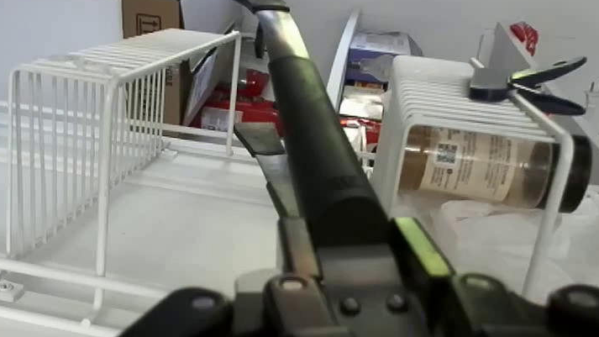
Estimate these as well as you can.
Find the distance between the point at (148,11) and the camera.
107.0 centimeters
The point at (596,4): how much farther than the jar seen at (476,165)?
124.7 centimeters
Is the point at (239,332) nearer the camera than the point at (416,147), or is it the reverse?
The point at (239,332)
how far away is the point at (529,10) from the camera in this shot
160.7 centimeters
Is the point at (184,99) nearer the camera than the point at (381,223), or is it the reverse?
The point at (381,223)
